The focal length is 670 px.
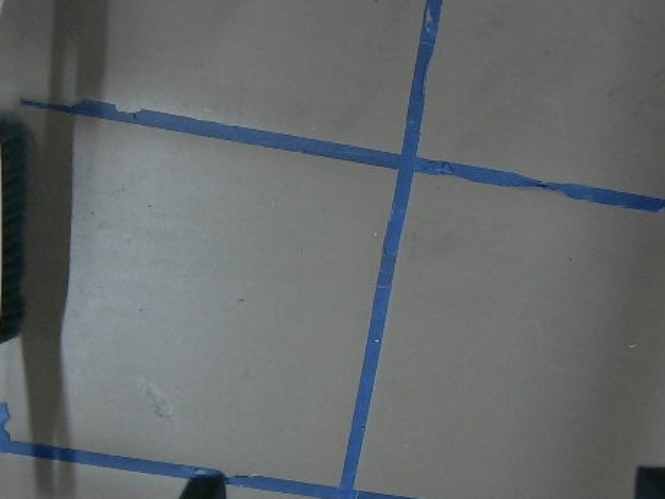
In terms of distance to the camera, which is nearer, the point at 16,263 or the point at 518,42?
the point at 518,42

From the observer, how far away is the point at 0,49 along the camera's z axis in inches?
17.27

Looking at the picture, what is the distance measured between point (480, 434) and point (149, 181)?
288mm

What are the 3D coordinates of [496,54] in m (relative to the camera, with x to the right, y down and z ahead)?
(0.106, -0.126, 0.428)

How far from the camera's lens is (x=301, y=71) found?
0.434 m

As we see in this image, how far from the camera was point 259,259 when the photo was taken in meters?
0.457

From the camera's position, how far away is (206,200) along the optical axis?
1.479 feet

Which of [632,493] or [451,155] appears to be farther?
[632,493]

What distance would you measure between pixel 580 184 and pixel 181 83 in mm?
270

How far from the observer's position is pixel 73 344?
471 mm

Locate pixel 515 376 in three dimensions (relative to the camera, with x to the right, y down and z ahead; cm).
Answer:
(12.9, 9.0, 46.7)

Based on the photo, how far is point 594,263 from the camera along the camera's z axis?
451mm

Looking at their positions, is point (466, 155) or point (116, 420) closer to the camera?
point (466, 155)

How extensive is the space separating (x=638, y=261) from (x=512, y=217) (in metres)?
0.093

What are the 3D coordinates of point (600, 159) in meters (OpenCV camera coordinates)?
(0.179, -0.060, 0.439)

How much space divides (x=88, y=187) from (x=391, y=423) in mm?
260

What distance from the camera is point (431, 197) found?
44.6cm

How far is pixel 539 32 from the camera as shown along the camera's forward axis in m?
0.425

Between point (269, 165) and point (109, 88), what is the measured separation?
4.42 inches

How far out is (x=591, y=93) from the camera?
0.431m

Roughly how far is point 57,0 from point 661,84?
39.2 cm
